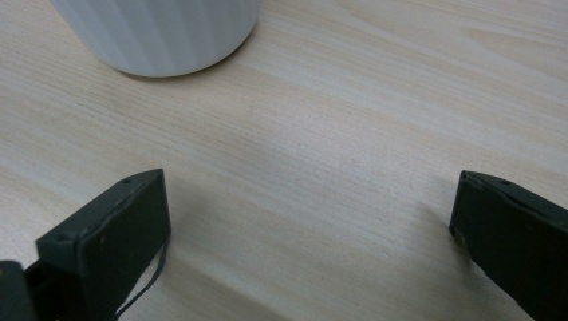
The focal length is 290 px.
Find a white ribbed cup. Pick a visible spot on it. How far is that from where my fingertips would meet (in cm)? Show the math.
Where the fingertips would meet: pixel (306, 177), depth: about 11.2 cm
White ribbed cup: pixel (158, 38), depth: about 10.3 cm
Forward = object depth - fingertip depth = 10.3 - 11.2 = -0.9 cm
Right of the fingertips: about -5.3 cm
Down from the fingertips: about -5.0 cm
Distance = sqrt(forward^2 + right^2 + down^2) = sqrt((-0.9)^2 + (-5.3)^2 + (-5.0)^2) = 7.3 cm
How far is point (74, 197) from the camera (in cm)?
10.4
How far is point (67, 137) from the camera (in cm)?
11.5
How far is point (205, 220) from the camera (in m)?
0.101
